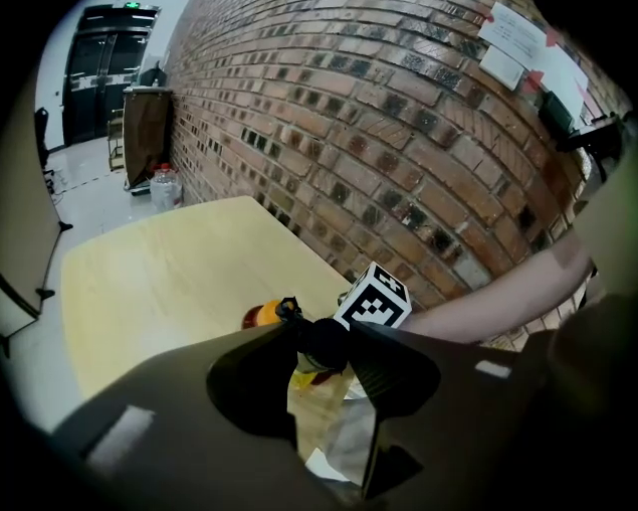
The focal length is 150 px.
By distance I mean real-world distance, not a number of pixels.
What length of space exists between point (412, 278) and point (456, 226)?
0.16 meters

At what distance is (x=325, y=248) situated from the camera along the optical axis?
1.512ft

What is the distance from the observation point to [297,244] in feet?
1.54

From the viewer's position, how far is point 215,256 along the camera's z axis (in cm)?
31.0

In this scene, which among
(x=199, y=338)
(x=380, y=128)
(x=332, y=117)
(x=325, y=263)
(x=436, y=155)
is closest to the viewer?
(x=199, y=338)

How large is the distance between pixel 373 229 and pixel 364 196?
3.33 inches

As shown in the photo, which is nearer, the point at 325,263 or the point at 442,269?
the point at 442,269

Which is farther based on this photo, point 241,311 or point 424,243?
point 424,243

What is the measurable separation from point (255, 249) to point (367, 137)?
1.262 ft

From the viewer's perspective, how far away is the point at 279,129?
0.37 meters

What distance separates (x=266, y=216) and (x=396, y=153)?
1.389 feet

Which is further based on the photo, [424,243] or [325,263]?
[325,263]

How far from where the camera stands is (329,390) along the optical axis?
228 mm

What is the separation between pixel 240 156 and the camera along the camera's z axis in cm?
49.6

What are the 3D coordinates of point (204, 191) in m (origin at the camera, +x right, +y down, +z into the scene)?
(-0.709, -0.389, 0.762)

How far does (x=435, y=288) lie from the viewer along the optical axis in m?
0.33

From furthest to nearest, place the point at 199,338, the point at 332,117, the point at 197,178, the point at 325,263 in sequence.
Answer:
the point at 197,178 > the point at 325,263 > the point at 332,117 > the point at 199,338

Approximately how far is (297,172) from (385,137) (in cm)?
25.1

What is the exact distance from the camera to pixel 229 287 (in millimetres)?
283

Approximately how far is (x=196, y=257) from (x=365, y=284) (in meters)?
0.35

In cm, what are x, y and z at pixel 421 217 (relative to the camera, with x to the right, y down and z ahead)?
(22.6, -8.2, 29.0)

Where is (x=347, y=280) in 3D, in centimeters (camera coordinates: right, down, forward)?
(8.7, 7.7, 46.2)

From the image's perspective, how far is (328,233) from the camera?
0.43 metres
